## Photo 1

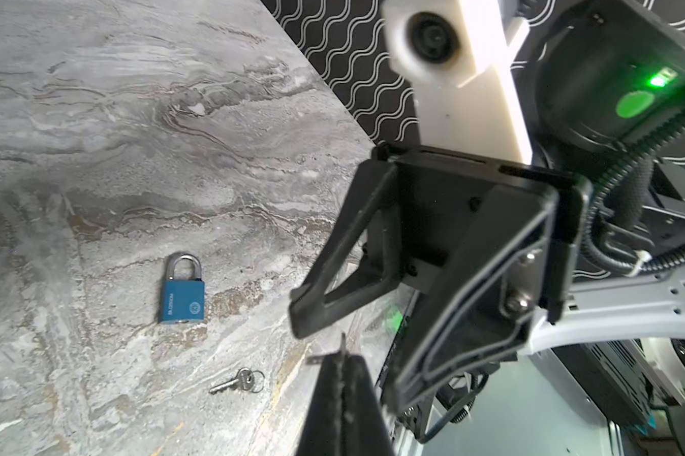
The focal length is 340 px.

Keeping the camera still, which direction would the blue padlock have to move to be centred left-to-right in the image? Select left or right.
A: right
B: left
A: right
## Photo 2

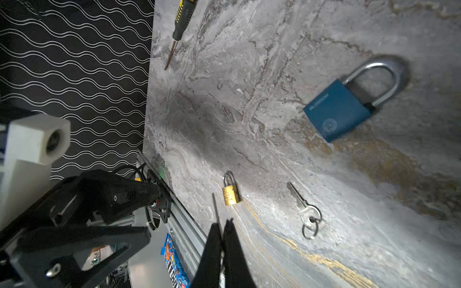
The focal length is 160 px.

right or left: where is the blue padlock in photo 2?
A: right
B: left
A: right
